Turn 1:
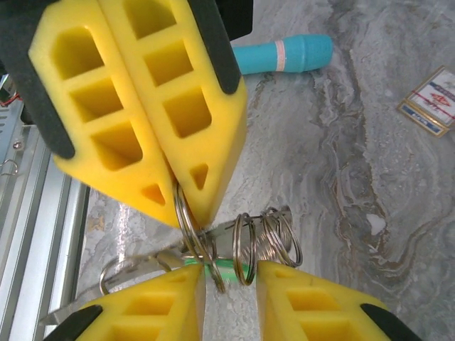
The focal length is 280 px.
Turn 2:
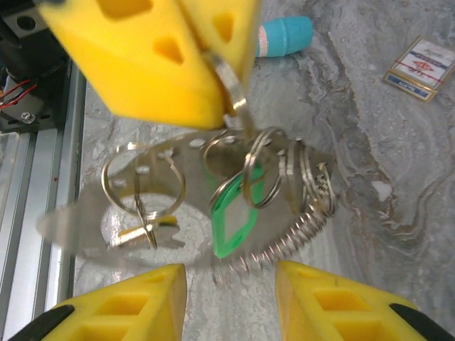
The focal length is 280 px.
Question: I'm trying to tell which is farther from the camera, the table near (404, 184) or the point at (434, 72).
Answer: The point at (434, 72)

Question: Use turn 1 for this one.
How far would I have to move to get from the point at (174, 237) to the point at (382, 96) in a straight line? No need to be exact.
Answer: Approximately 31 centimetres

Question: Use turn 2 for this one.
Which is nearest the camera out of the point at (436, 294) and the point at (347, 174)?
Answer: The point at (436, 294)

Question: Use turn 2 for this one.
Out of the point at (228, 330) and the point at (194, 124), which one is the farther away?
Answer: The point at (228, 330)

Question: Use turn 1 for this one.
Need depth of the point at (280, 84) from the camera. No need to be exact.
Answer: Approximately 36 centimetres

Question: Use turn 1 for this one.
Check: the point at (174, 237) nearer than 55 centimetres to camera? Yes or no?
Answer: Yes

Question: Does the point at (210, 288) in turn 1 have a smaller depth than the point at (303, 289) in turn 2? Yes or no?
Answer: No

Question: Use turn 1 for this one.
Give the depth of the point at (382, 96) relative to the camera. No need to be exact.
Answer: Approximately 35 centimetres

